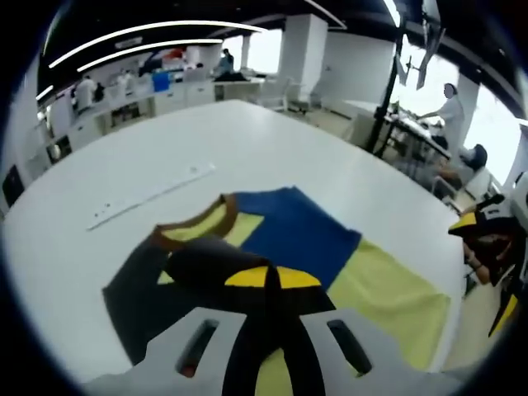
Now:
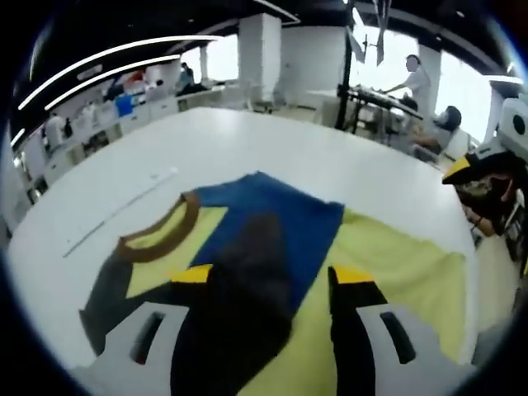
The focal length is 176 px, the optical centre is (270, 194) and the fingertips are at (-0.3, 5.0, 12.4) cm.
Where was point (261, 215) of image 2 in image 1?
[292, 230]
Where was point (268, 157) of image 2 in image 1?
[303, 171]
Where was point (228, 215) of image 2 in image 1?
[263, 225]
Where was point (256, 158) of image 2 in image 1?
[293, 171]
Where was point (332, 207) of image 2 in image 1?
[351, 234]
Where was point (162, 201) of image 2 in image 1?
[201, 198]
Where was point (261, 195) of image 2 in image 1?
[295, 211]
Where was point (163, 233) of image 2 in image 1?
[201, 230]
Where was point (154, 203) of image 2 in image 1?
[192, 197]
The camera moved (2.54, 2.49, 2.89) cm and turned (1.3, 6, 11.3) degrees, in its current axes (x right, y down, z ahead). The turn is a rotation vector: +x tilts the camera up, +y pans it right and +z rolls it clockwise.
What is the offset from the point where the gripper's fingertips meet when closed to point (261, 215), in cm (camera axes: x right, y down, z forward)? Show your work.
Same point in image 1: (292, 230)
Lens distortion: small
With the camera's turn undone = (292, 230) rotated by (-1.3, -6, -11.3) degrees = (281, 231)
Shift in x = 281 - 261 = 20 px
Pixels from centre = 281 - 270 = 11 px
Depth = (focal length * move right - pixels from centre * move ahead) / shift = (176 * 2.54 - 11 * 2.89) / 20 = (447.04 - 31.79) / 20 = 415.25 / 20 = 20.8 cm
Right of the camera = (x - centre x) * depth / focal length = (261 - 270) * 20.8 / 176 = -1.1 cm
Down from the camera = (y - centre y) * depth / focal length = (215 - 194) * 20.8 / 176 = 2.5 cm
From the fingertips = (right, down, depth) - fingertips = (-1.1, 2.5, 20.8) - (-0.3, 5.0, 12.4) = (-0.8, -2.5, 8.4) cm
Between the fingers? no
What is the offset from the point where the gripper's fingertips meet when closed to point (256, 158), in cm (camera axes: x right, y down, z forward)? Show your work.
Same point in image 1: (293, 171)
Lens distortion: small
With the camera's turn undone = (293, 171) rotated by (-1.3, -6, -11.3) degrees = (270, 173)
Shift in y = 173 - 158 = 15 px
Pixels from centre = 173 - 194 = -21 px
Depth = (focal length * move down - pixels from centre * move ahead) / shift = (176 * 2.49 - (-21) * 2.89) / 15 = (438.24 - (-60.69)) / 15 = 498.93 / 15 = 33.3 cm
Right of the camera = (x - centre x) * depth / focal length = (256 - 270) * 33.3 / 176 = -2.6 cm
Down from the camera = (y - centre y) * depth / focal length = (158 - 194) * 33.3 / 176 = -6.8 cm
From the fingertips = (right, down, depth) - fingertips = (-2.6, -6.8, 33.3) - (-0.3, 5.0, 12.4) = (-2.3, -11.8, 20.9) cm
Between the fingers? no
